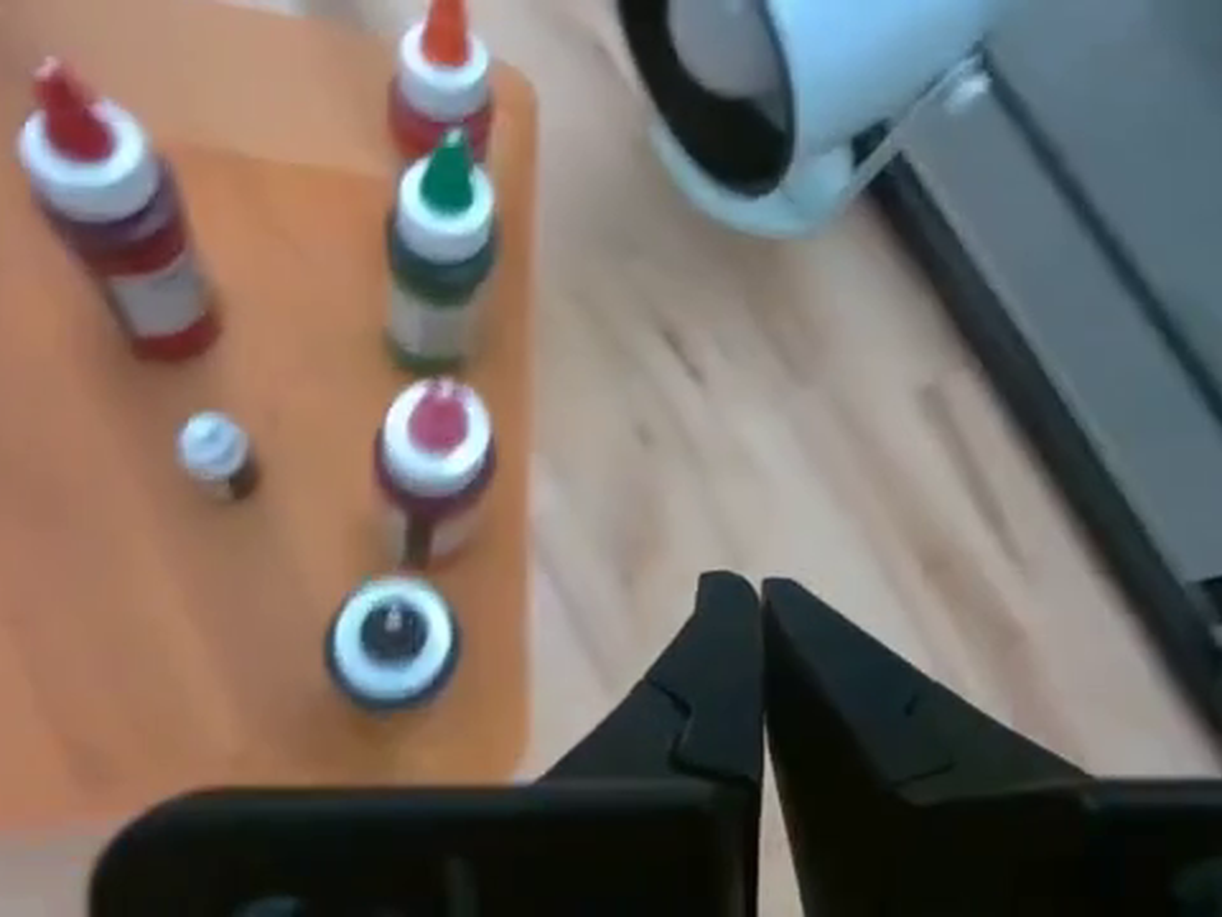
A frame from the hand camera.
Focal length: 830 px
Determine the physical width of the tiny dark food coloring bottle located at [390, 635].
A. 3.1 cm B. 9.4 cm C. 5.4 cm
A

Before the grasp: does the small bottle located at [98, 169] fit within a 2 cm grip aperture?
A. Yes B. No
B

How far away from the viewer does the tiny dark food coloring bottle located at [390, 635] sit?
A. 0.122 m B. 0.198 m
B

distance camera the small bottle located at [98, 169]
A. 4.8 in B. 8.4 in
B

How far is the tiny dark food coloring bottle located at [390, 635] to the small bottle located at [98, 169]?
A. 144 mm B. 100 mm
A

